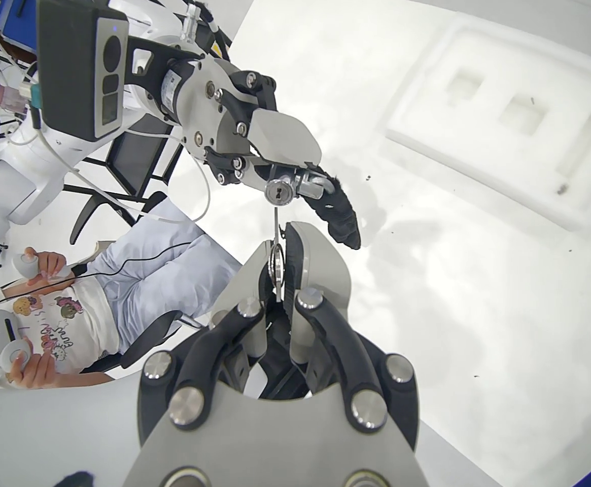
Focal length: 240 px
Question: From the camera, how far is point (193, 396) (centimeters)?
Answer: 5.7

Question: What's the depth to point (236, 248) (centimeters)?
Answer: 55.9

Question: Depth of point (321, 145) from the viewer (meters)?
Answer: 0.477

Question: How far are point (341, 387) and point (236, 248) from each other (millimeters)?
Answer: 519

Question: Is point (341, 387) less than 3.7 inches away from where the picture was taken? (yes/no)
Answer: Yes

